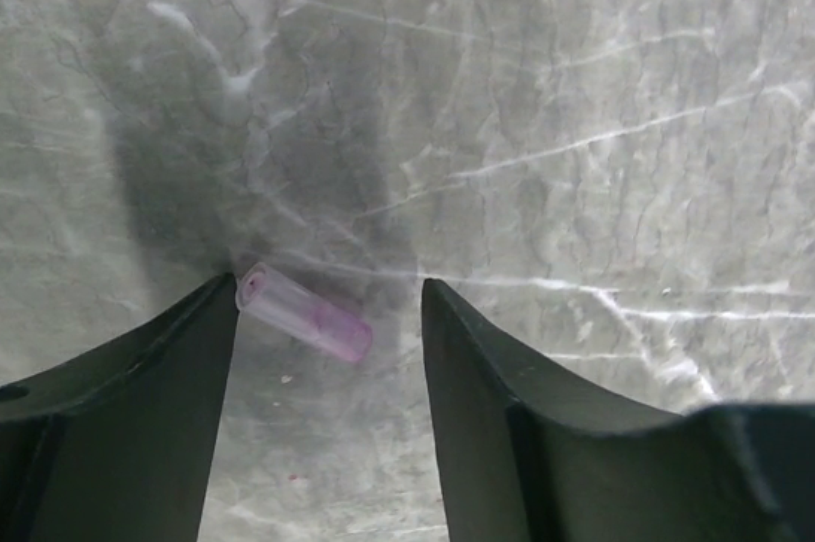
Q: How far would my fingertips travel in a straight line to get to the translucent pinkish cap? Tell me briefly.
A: The gap between the jaw tips and the translucent pinkish cap is about 1.5 cm.
